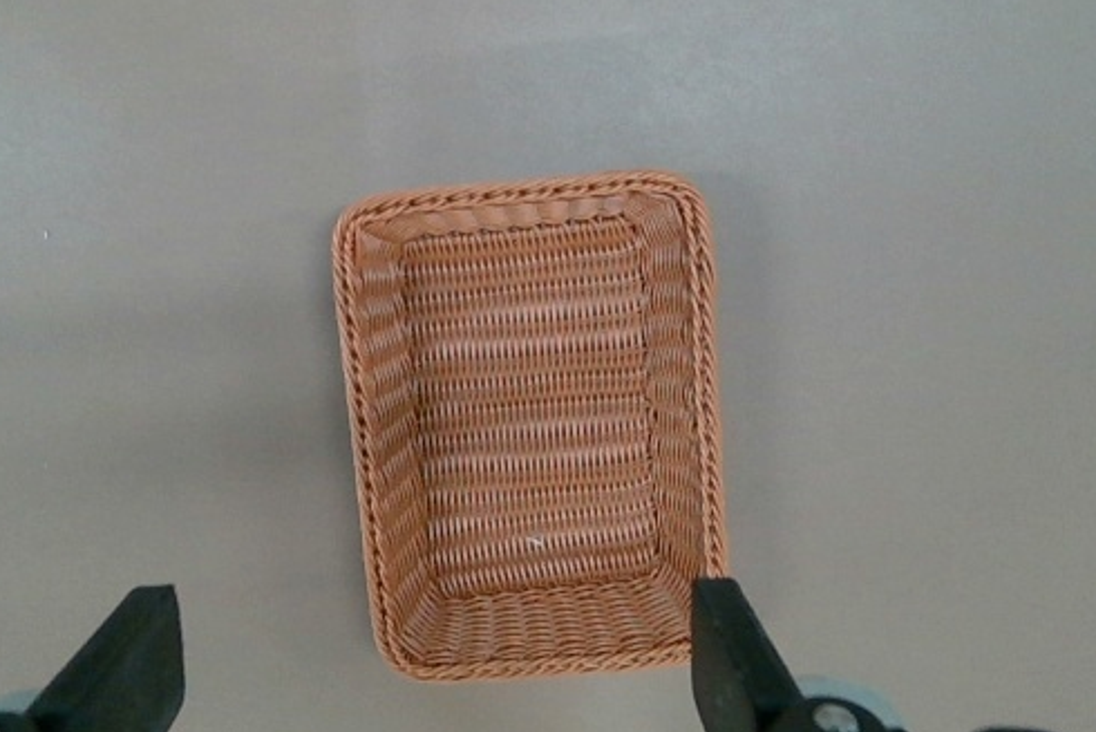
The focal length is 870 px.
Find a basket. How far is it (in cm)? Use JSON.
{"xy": [526, 323], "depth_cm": 62.2}
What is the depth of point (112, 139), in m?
0.620
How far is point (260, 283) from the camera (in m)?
0.630
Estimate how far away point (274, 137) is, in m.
0.615
